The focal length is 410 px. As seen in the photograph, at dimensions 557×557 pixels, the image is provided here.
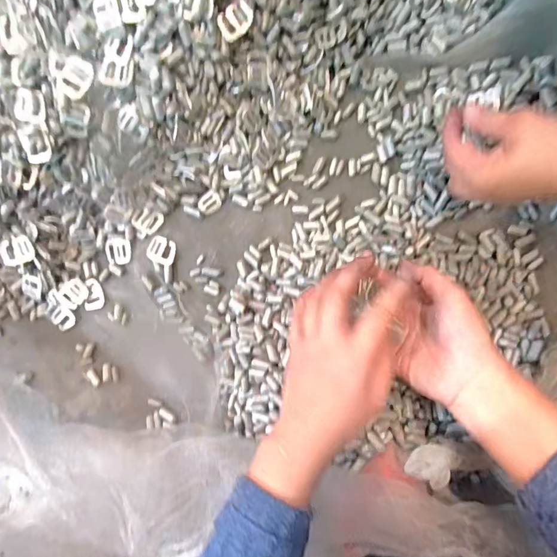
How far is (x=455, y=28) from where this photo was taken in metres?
0.440

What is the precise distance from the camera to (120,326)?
477 mm

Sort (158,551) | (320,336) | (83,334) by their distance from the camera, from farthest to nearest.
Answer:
(83,334)
(158,551)
(320,336)

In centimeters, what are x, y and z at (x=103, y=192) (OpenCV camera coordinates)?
(-18.7, -9.1, 44.7)

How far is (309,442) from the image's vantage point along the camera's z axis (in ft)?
0.917

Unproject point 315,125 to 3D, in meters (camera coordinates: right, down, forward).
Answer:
(0.041, -0.167, 0.463)

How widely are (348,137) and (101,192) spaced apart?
27.5 cm

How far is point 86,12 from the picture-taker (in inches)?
15.24

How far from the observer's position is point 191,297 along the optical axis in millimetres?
465

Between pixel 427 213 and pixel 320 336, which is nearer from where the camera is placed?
pixel 320 336

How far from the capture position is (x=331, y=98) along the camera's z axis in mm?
462

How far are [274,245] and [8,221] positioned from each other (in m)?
0.298

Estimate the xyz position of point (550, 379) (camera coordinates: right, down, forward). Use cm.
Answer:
(24.3, 9.1, 36.6)

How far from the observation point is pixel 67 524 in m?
0.363

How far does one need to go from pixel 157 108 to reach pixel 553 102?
403 mm

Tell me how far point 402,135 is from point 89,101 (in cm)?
31.8

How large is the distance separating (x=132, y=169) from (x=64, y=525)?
1.157ft

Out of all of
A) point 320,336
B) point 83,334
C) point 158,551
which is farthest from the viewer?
point 83,334

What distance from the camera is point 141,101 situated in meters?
0.399

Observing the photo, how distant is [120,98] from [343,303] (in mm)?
295

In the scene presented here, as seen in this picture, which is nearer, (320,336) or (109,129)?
(320,336)

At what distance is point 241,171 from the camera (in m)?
0.464
